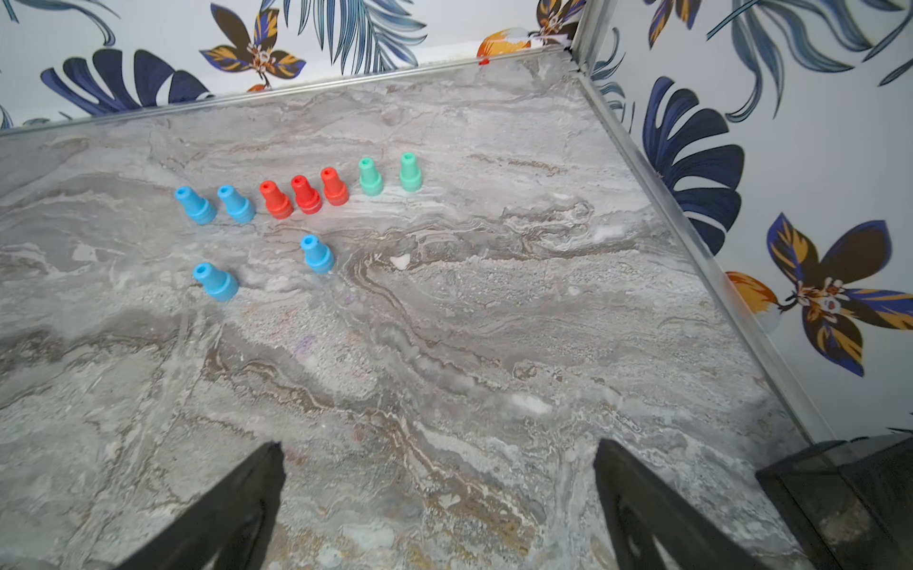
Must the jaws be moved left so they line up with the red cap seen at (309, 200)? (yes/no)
yes

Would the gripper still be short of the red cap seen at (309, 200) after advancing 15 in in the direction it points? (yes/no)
no

